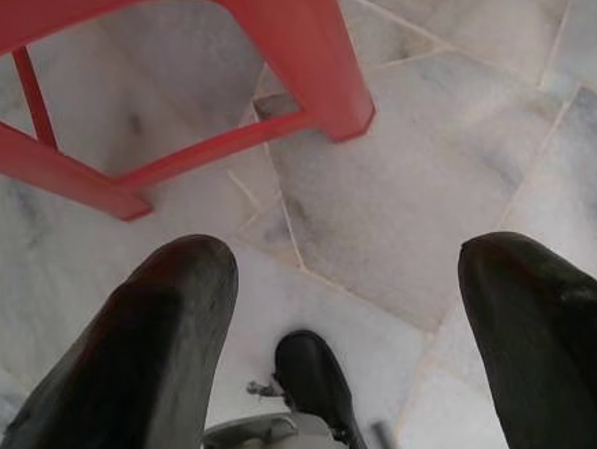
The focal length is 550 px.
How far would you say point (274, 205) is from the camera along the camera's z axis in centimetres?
66.3

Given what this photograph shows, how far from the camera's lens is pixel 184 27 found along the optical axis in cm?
67.5

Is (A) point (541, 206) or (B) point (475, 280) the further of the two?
(A) point (541, 206)

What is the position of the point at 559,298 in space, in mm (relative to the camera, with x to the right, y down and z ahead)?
(34, 10, 71)

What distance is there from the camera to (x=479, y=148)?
63.5 centimetres

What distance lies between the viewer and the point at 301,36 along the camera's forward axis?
35.7 cm

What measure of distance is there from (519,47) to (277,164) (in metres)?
0.320

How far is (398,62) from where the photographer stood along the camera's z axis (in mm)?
649

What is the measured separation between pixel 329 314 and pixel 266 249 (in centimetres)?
10.8

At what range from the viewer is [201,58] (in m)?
0.672

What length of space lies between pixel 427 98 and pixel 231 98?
236 mm

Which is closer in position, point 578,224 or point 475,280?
point 475,280

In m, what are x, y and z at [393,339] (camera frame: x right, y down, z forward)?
(0.111, 0.134, 0.643)

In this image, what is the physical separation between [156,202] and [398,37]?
1.165 ft

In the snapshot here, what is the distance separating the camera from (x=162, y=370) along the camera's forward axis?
0.065 m

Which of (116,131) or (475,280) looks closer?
(475,280)

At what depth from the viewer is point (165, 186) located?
679 millimetres

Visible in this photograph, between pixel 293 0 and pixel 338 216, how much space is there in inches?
14.19

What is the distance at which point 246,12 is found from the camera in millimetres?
299

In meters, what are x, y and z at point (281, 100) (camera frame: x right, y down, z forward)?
(-0.020, -0.149, 0.661)

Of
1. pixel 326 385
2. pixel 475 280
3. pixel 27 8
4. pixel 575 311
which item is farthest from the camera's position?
pixel 326 385

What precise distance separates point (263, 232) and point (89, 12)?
42.8cm

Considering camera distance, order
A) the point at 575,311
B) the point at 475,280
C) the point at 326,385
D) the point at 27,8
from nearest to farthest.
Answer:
1. the point at 575,311
2. the point at 475,280
3. the point at 27,8
4. the point at 326,385
